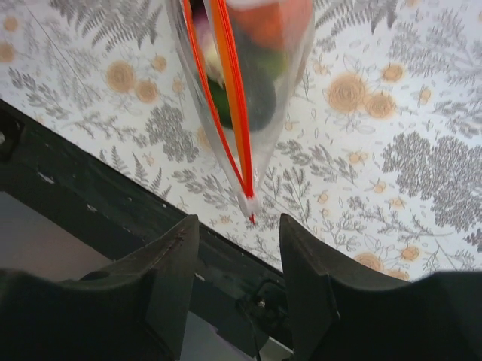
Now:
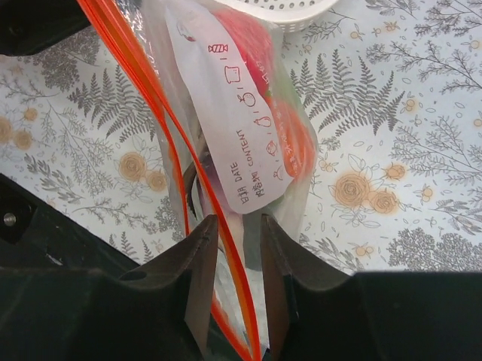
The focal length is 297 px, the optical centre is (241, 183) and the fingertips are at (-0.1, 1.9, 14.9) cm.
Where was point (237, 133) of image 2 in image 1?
out of view
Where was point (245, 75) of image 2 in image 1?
out of view
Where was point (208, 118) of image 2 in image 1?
out of view
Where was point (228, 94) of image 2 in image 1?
out of view
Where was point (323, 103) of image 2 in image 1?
[319, 1]
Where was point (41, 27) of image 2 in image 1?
out of view
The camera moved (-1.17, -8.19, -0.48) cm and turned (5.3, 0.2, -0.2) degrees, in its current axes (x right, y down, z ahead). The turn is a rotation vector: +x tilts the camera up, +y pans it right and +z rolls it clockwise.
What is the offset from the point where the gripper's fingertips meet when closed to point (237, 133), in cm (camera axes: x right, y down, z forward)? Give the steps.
Match in image 1: out of view, so can't triangulate
Depth by eye ≈ 15.3 cm
Right of the camera = (x − centre x) × depth / focal length = (237 − 241) × 15.3 / 297 = -0.2 cm
Down from the camera = (y − centre y) × depth / focal length = (133 − 183) × 15.3 / 297 = -2.6 cm
From the fingertips = (right, down, depth) − fingertips = (-0.2, -2.6, 15.3) − (-0.1, 1.9, 14.9) = (-0.1, -4.5, 0.4) cm
Between the fingers? no
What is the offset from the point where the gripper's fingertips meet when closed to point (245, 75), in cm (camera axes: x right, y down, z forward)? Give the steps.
Match in image 1: out of view, so can't triangulate
Depth by eye ≈ 15.3 cm
Right of the camera = (x − centre x) × depth / focal length = (245 − 241) × 15.3 / 297 = 0.2 cm
Down from the camera = (y − centre y) × depth / focal length = (75 − 183) × 15.3 / 297 = -5.6 cm
From the fingertips = (right, down, depth) − fingertips = (0.2, -5.6, 15.3) − (-0.1, 1.9, 14.9) = (0.3, -7.5, 0.4) cm
Between the fingers? no
